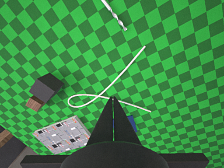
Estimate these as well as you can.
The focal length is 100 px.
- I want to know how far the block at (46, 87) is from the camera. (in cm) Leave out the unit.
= 23
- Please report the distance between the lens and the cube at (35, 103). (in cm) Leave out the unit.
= 27
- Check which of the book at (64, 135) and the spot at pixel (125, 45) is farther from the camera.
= book at (64, 135)
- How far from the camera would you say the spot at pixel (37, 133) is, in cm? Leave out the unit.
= 35
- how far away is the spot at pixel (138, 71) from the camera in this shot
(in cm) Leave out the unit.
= 25
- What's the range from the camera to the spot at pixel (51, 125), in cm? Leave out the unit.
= 34
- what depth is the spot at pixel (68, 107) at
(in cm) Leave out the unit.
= 31
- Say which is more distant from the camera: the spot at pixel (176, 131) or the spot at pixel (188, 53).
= spot at pixel (176, 131)
